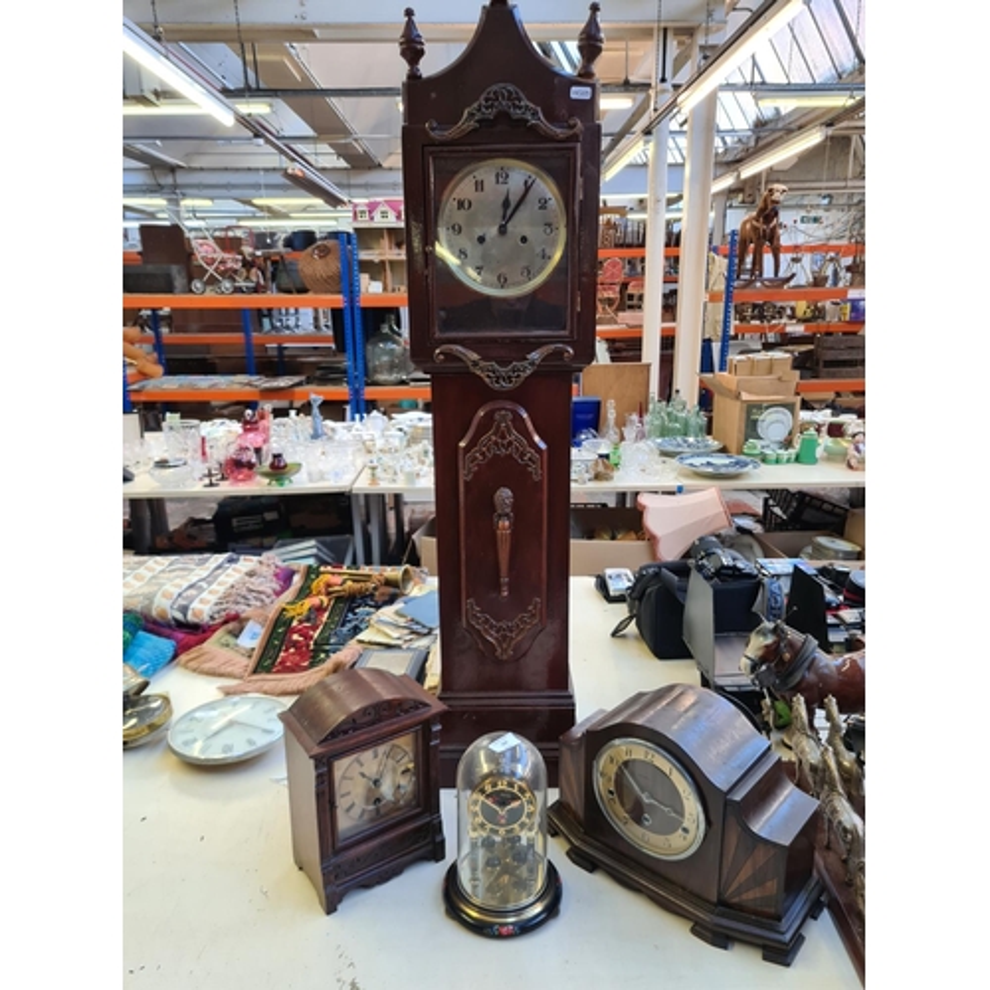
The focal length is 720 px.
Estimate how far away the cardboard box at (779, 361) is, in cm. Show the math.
Endpoints: (766, 353), (792, 369)
Actual size ≈ 15.6 cm
Apparent size = sqrt((792 - 766)^2 + (369 - 353)^2) = 31 px
Distance from the camera = focal length * actual size / apparent size = 720 * 15.6 / 31 = 362.3 cm
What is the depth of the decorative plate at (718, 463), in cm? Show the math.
Endpoints: (679, 465), (759, 465)
Actual size ≈ 35.0 cm
Apparent size = 759 - 679 = 80 px
Distance from the camera = focal length * actual size / apparent size = 720 * 35.0 / 80 = 315.0 cm
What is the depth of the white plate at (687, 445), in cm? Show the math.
Endpoints: (656, 447), (719, 443)
Actual size ≈ 30.9 cm
Apparent size = sqrt((719 - 656)^2 + (447 - 443)^2) = 63 px
Distance from the camera = focal length * actual size / apparent size = 720 * 30.9 / 63 = 353.1 cm
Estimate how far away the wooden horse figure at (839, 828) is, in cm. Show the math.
Endpoints: (826, 745), (863, 912)
Actual size ≈ 22.1 cm
Apparent size = sqrt((863 - 826)^2 + (912 - 745)^2) = 171 px
Distance from the camera = focal length * actual size / apparent size = 720 * 22.1 / 171 = 93.1 cm
